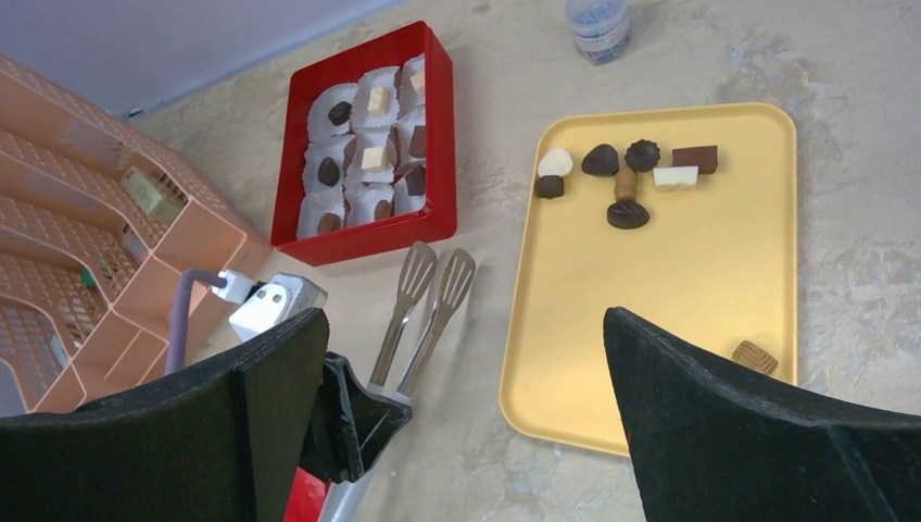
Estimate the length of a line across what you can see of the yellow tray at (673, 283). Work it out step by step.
Actual span: about 22.4 cm
Opposite edges: (516, 280), (798, 278)
Span in the image = sqrt((798 - 516)^2 + (280 - 278)^2) = 282 px
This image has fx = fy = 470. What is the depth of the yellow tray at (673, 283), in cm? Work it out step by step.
Depth = focal length * actual span / span in the image = 470 * 22.4 / 282 = 37.3 cm
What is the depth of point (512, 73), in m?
0.535
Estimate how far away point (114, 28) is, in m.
0.719
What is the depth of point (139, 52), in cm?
76.1
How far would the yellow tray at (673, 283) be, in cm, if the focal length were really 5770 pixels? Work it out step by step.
Depth = focal length * actual span / span in the image = 5770 * 22.4 / 282 = 458.3 cm
